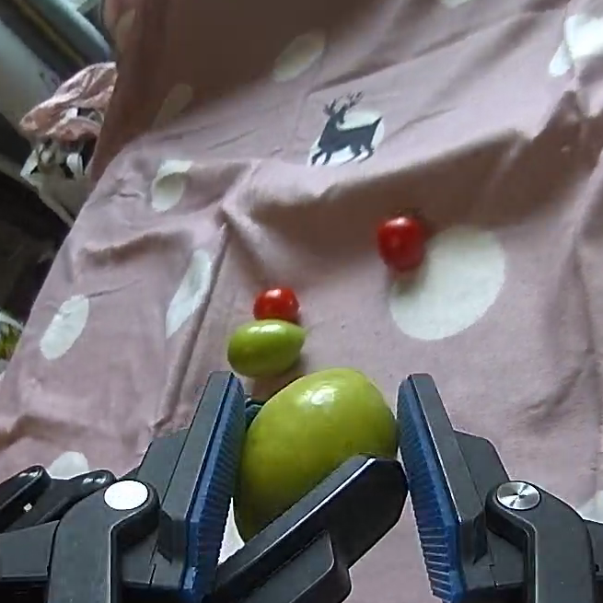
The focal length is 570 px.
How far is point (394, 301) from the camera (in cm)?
31.3
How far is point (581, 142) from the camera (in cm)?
26.8
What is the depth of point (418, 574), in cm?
20.6
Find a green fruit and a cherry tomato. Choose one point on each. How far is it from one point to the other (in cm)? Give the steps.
Green fruit: at (266, 345), depth ~ 31.1 cm
Cherry tomato: at (404, 233), depth ~ 31.2 cm
Gap across the image ~ 9.9 cm
Depth gap = 31.2 - 31.1 = 0.1 cm
Total distance = sqrt(gap across the image**2 + depth gap**2) = sqrt(9.9**2 + 0.1**2) = 9.9 cm
